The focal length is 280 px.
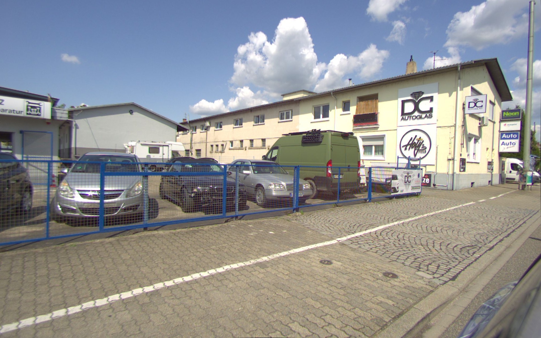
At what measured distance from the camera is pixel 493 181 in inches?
866

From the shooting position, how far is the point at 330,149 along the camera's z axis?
10.1m

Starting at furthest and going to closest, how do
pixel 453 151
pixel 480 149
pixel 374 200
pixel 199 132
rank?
pixel 199 132 → pixel 480 149 → pixel 453 151 → pixel 374 200

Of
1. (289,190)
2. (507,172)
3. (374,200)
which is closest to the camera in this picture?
(289,190)

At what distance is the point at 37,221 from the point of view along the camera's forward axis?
5.71 metres

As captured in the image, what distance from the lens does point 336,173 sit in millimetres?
8843

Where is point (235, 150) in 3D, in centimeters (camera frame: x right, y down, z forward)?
(-383, -182, 3476)

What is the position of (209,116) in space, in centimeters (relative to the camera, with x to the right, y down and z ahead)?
(-791, -660, 3860)

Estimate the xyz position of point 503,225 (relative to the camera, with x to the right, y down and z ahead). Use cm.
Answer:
(594, 144, 702)

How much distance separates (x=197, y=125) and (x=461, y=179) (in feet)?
114

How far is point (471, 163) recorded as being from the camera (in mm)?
17989

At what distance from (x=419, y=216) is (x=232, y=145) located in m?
28.8

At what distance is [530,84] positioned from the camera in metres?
18.5

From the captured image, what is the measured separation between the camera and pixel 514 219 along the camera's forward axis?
7950mm

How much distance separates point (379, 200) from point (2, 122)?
47.7 ft

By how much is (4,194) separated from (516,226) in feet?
34.0

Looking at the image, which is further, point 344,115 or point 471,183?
point 344,115

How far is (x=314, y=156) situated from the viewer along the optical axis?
1066cm

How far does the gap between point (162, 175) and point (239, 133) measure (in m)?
29.3

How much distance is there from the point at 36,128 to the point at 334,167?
38.6 feet

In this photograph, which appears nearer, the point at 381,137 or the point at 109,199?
the point at 109,199

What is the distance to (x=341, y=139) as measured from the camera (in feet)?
34.6
